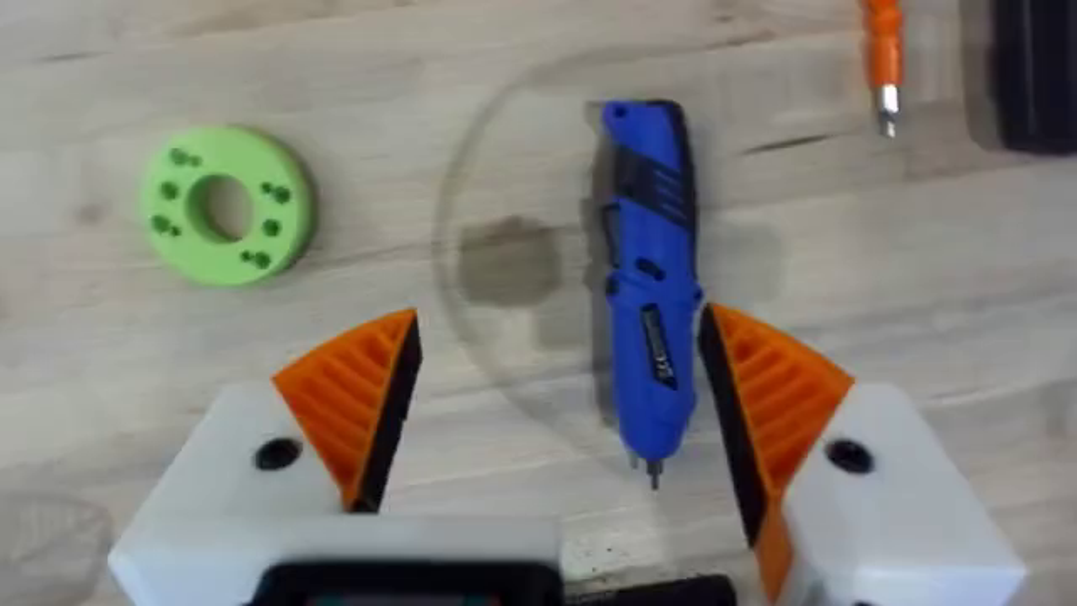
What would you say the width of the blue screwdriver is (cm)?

5.1 centimetres

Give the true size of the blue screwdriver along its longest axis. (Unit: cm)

21.2 centimetres

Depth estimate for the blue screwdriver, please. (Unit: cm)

32.6 centimetres

